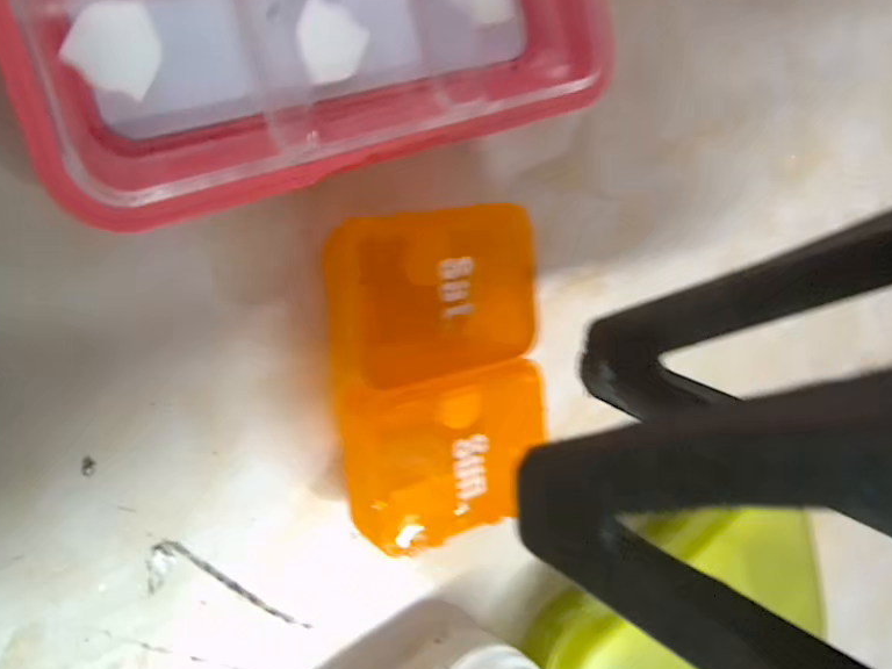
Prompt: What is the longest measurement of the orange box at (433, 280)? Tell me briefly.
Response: I'd say 5.7 centimetres.

